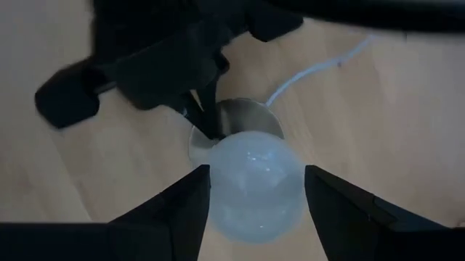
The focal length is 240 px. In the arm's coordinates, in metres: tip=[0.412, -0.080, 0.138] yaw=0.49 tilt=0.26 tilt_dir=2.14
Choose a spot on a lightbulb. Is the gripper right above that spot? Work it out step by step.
Lightbulb: at (257, 167)
Spot straight below the gripper: (256, 167)
Offset right in the picture ≈ 0.001 m
Offset up in the picture ≈ 0.000 m
Picture right, in the arm's axes = (cos(yaw), sin(yaw)) = (cos(0.49), sin(0.49)) = (0.882, 0.471)
Picture up, in the arm's axes = (-sin(yaw), cos(yaw)) = (-0.471, 0.882)
Move = offset right × picture right + offset up × picture up = 0.001 × (0.882, 0.471) + 0.000 × (-0.471, 0.882) = (0.001, 0.000) m
Target = tip + move = (0.412, -0.080) + (0.001, 0.000) = (0.413, -0.080) m
Length of the move = √(0.001² + 0.000²) = 0.001 m
Lined up (within 0.02 m)? 0.001 < 0.02, so yes
